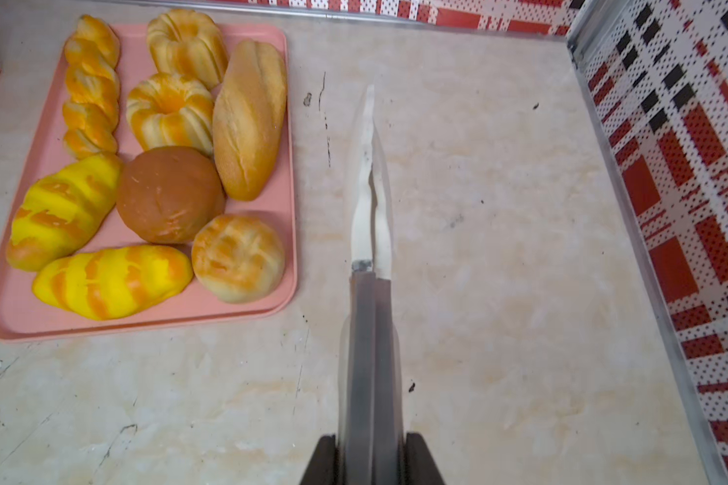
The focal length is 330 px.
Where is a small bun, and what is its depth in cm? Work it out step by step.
Location: (239, 259)
Edges: (191, 258), (284, 258)
Span in the image = 284 - 191 = 93 px
Physical span ~ 7.8 cm
Depth = focal length * physical span / span in the image = 330 * 7.8 / 93 = 27.7 cm
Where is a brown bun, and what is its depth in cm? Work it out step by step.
Location: (170, 197)
Edges: (165, 146), (175, 242)
Span in the image = sqrt((175 - 165)**2 + (242 - 146)**2) = 97 px
Physical span ~ 8.6 cm
Depth = focal length * physical span / span in the image = 330 * 8.6 / 97 = 29.3 cm
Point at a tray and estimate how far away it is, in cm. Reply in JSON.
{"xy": [16, 318], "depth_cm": 29.0}
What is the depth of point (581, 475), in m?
0.28
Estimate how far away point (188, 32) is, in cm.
38.0
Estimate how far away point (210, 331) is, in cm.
30.1
